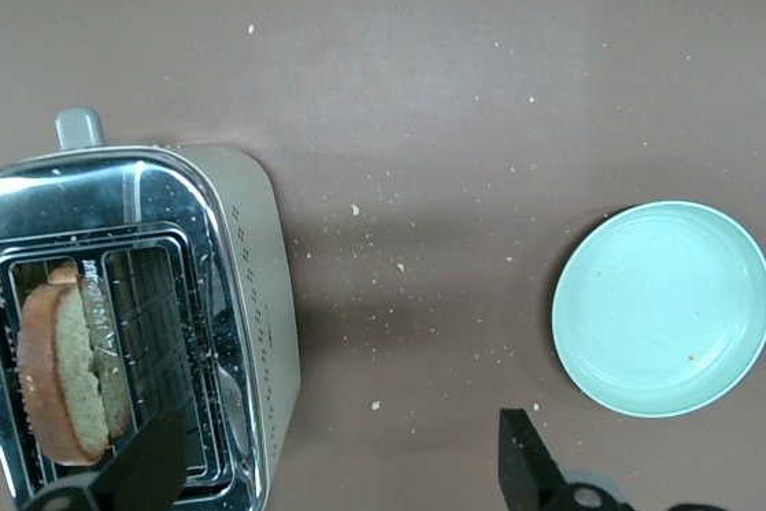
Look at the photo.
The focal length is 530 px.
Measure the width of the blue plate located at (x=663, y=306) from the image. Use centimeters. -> 20.0 centimeters
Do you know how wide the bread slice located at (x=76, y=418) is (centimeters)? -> 5.2 centimeters
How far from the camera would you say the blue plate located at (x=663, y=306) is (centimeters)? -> 48.6 centimeters
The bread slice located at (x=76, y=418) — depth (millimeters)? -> 271 millimeters
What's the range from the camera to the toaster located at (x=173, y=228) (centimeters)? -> 28.8 centimeters
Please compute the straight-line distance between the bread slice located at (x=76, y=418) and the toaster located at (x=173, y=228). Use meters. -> 0.109 meters
